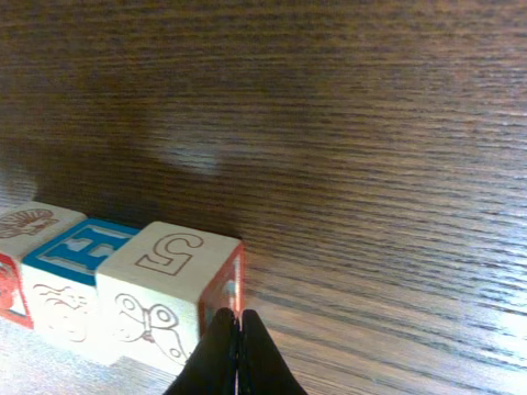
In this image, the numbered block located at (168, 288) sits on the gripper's left.
